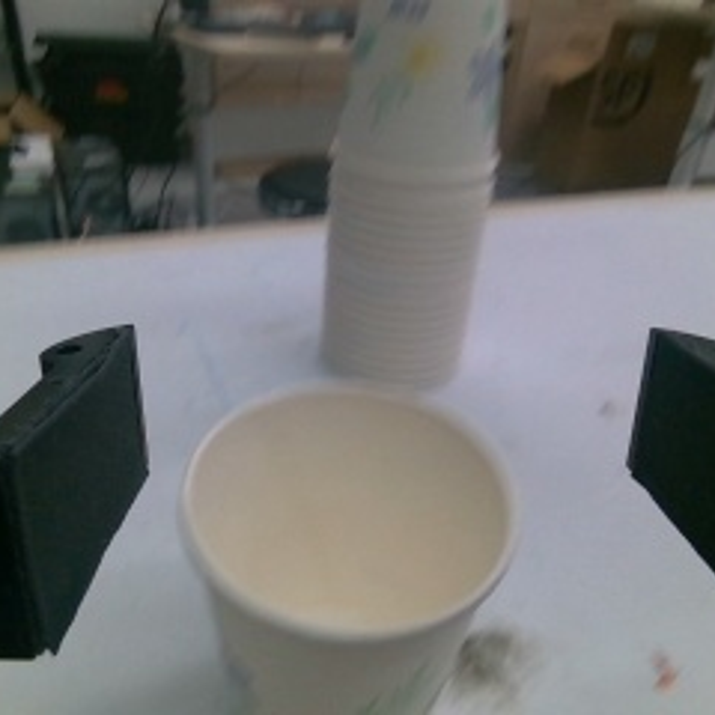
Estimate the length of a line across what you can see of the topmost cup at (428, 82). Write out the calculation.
Real span ≈ 5.7 cm
Opposite edges: (354, 77), (499, 87)
Apparent span = √((499 − 354)² + (87 − 77)²) = 145 px
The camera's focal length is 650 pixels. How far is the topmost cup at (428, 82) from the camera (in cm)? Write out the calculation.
Depth = focal length × real span / apparent span = 650 × 5.7 / 145 = 25.6 cm
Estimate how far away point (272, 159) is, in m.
1.986
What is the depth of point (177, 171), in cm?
270.2
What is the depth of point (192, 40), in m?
1.393
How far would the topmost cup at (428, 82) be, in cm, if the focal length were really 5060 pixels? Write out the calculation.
Depth = focal length × real span / apparent span = 5060 × 5.7 / 145 = 198.9 cm
